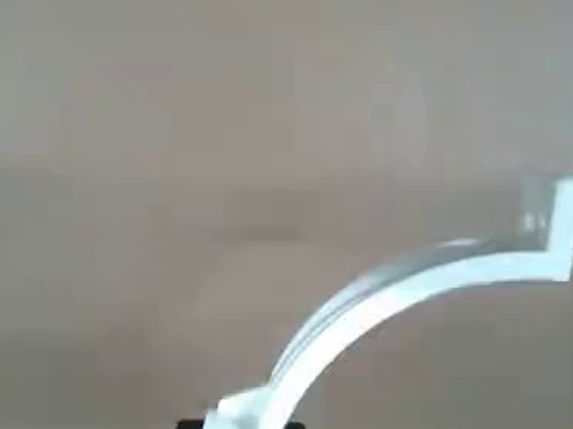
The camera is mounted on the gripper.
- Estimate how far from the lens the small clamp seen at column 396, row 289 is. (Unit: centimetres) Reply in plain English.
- Close to 13.4 cm.
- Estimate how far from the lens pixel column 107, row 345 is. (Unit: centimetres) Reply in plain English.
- Depth: 24.7 cm.
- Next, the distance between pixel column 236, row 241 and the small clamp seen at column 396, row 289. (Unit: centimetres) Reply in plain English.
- It's about 12.3 cm.
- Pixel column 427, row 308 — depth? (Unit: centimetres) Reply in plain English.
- Estimated at 26.0 cm.
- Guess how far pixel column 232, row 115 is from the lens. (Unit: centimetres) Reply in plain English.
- Roughly 24.4 cm from the viewpoint.
